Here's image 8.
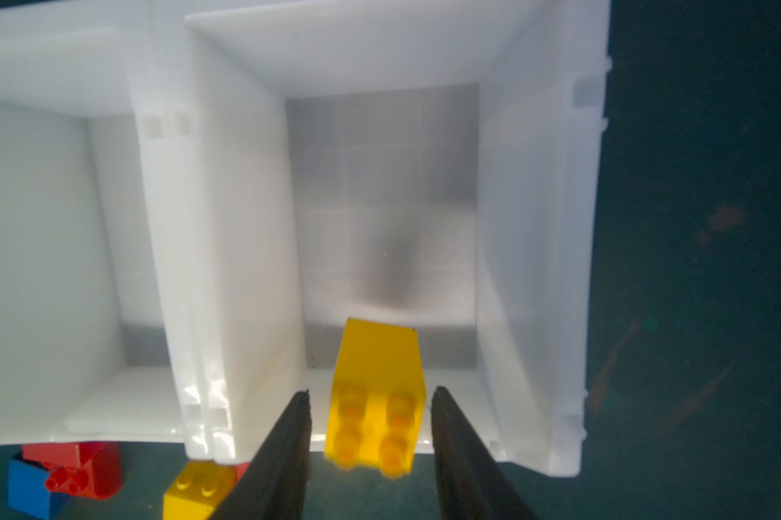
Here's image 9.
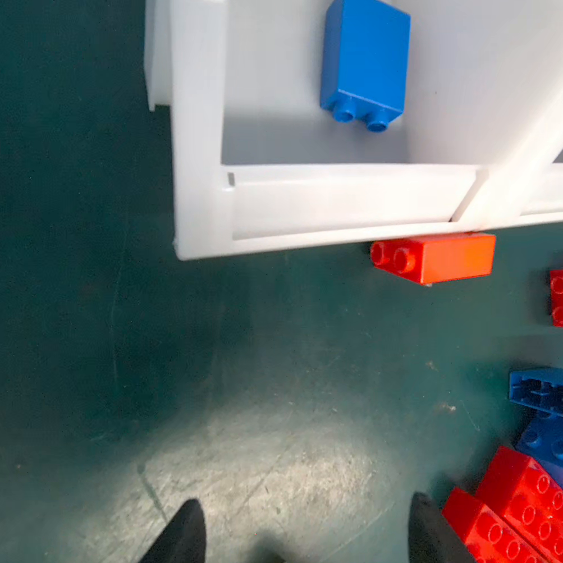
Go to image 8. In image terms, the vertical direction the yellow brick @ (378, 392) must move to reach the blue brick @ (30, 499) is down.
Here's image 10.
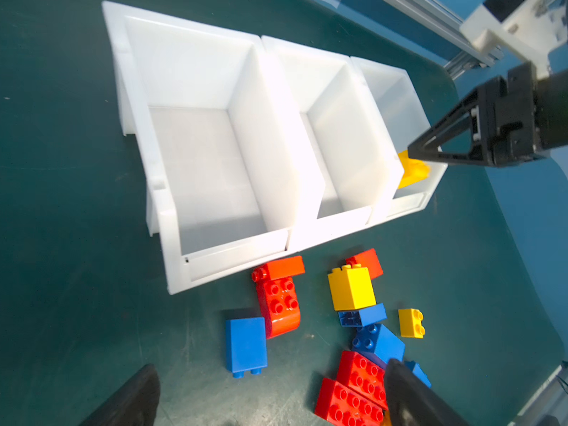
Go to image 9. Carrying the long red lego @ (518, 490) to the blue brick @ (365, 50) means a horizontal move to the left in the frame.
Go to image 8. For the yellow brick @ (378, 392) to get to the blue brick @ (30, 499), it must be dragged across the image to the left.
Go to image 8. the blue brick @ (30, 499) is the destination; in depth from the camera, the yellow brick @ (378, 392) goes farther
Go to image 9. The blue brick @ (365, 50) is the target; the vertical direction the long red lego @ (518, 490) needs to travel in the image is up.
